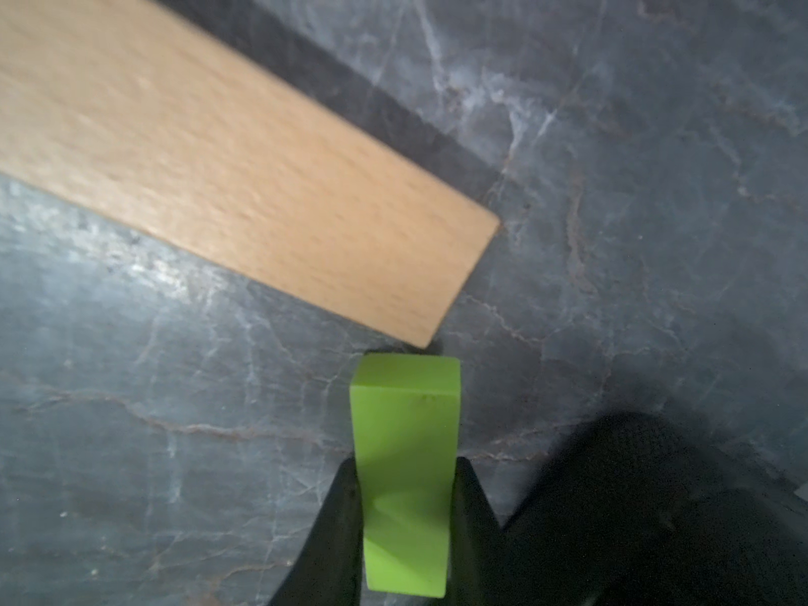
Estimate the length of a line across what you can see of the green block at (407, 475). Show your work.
Real span ≈ 2.4 cm
Edge pixels: (357, 473), (453, 477)
Span in the image = √((453 - 357)² + (477 - 473)²) = 96 px
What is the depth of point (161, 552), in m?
0.104
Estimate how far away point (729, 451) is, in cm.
13.6
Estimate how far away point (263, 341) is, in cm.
8.2
